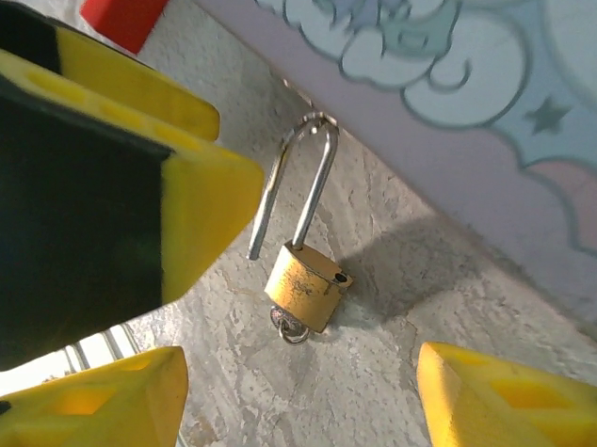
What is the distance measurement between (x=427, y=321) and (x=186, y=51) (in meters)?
0.20

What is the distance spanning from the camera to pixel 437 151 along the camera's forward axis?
0.220 feet

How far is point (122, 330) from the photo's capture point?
0.22m

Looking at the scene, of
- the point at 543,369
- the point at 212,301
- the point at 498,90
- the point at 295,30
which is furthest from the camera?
the point at 212,301

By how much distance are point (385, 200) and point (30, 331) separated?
0.12 meters

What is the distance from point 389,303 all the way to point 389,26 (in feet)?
0.32

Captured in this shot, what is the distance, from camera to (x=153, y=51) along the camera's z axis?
9.33 inches

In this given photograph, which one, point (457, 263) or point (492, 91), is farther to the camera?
point (457, 263)

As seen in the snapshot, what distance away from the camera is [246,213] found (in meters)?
0.10

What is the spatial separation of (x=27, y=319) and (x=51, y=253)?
0.047 ft

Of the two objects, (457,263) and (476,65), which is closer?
(476,65)

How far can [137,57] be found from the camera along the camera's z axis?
246 millimetres

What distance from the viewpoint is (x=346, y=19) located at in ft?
0.26

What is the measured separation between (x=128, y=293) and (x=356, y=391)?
10.2cm

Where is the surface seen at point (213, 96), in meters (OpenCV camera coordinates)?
(-0.047, -0.070, 0.203)

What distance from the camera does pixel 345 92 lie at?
0.08m

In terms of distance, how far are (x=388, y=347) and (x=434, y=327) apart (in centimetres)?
1.9

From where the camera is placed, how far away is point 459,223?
0.07m

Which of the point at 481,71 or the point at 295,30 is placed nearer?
the point at 481,71

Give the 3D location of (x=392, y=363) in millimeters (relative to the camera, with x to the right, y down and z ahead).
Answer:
(35, 52, 137)

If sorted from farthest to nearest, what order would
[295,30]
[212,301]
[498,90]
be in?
[212,301] > [295,30] > [498,90]

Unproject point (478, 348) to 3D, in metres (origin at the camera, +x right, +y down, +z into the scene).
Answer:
(0.061, 0.042, 0.123)

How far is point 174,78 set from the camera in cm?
22.2
